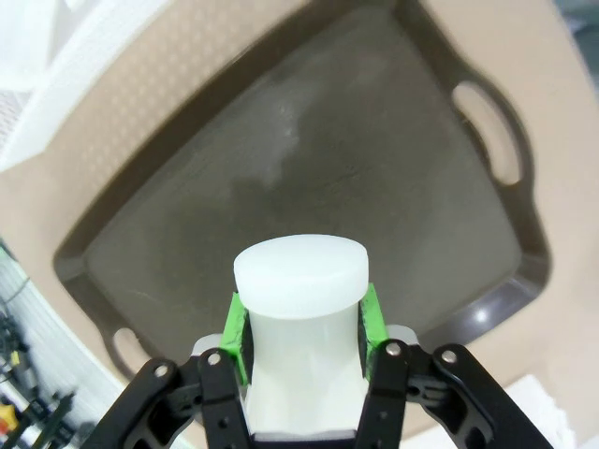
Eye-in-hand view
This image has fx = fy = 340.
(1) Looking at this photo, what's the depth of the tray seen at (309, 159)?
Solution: From the lens, the tray seen at (309, 159) is about 24.3 cm away.
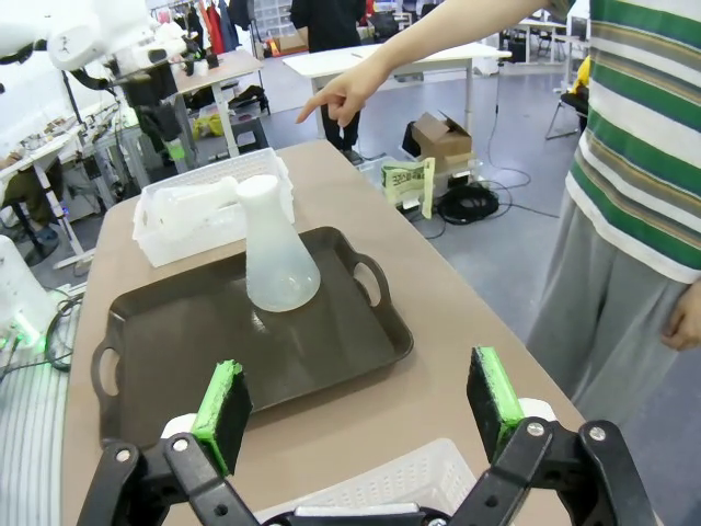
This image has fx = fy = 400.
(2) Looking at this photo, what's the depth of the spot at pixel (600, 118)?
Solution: From the lens, the spot at pixel (600, 118) is about 43.9 cm away.
